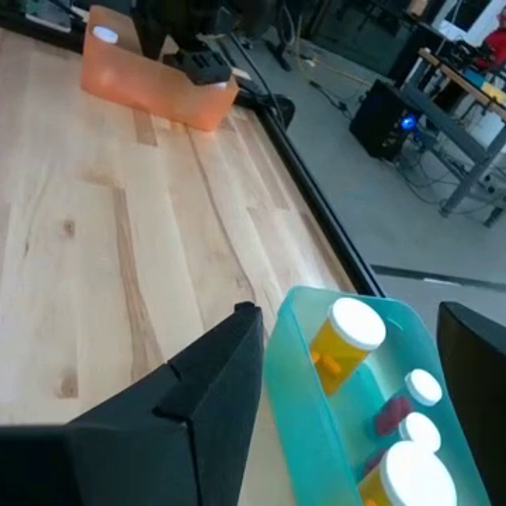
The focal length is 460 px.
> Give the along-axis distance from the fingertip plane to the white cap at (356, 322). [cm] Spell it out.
Twenty centimetres.
